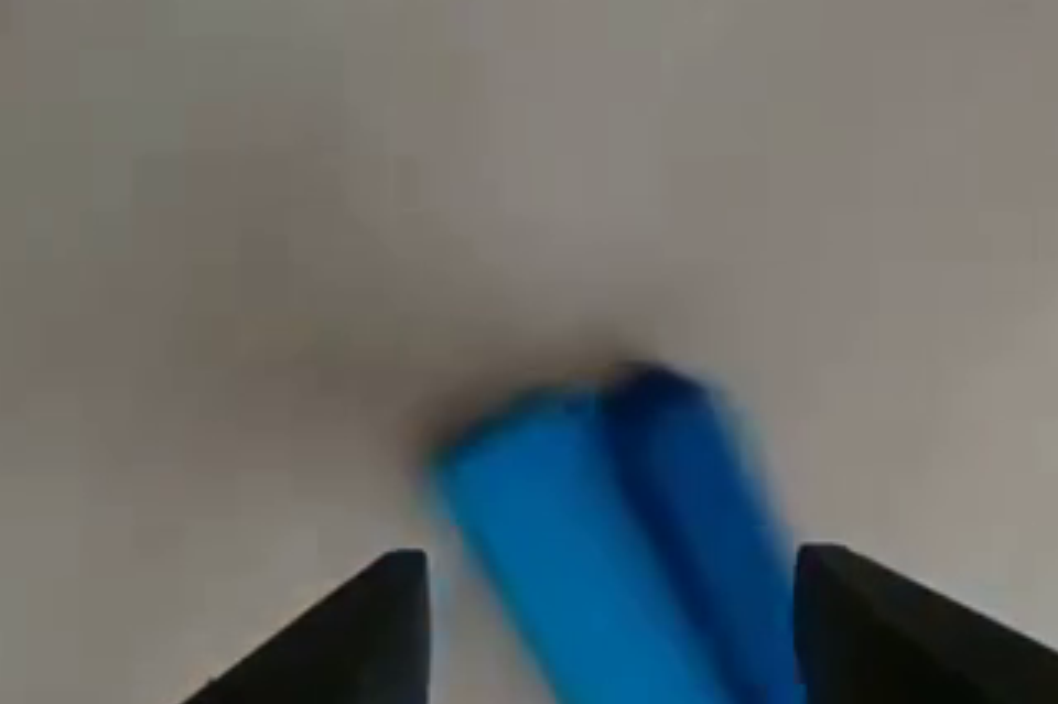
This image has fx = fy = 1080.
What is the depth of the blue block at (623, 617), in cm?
16.5
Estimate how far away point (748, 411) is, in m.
0.178
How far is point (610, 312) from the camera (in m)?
0.170
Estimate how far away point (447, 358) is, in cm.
16.6
